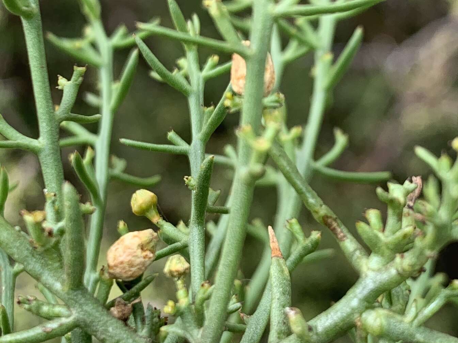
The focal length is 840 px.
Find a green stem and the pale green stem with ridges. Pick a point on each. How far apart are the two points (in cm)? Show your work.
Green stem: pixel (100, 157), depth ~ 12.5 cm
Pale green stem with ridges: pixel (305, 151), depth ~ 13.8 cm
Difference in the image plane ~ 3.1 cm
Depth difference = 13.8 - 12.5 = 1.3 cm
Distance = sqrt(difference in the image plane**2 + depth difference**2) = sqrt(3.1**2 + 1.3**2) = 3.4 cm
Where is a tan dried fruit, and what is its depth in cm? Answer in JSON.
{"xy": [242, 73], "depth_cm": 9.2}
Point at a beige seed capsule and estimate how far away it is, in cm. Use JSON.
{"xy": [132, 254], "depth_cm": 9.5}
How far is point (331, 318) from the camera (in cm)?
9.0
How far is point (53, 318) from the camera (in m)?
0.09
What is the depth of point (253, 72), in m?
0.08
